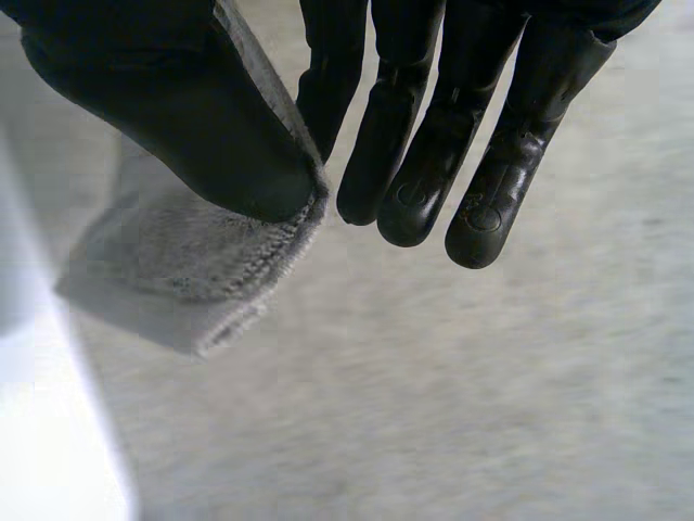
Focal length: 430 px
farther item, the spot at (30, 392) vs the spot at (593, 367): spot at (593, 367)
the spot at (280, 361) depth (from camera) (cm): 59.7
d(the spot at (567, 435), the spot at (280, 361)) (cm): 44.3
